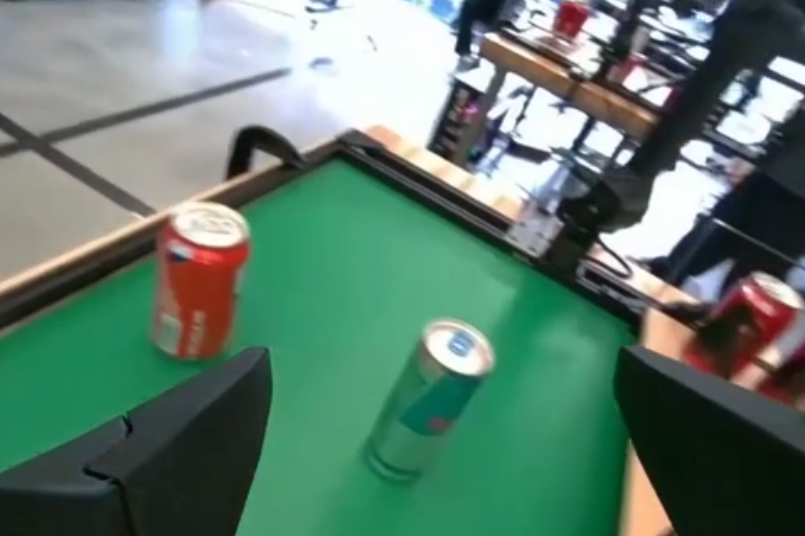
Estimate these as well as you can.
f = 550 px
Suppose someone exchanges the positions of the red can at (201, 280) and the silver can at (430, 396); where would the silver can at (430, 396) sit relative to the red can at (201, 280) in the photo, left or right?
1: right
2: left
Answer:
2
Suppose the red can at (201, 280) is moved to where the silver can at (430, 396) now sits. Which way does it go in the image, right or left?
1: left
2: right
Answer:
2
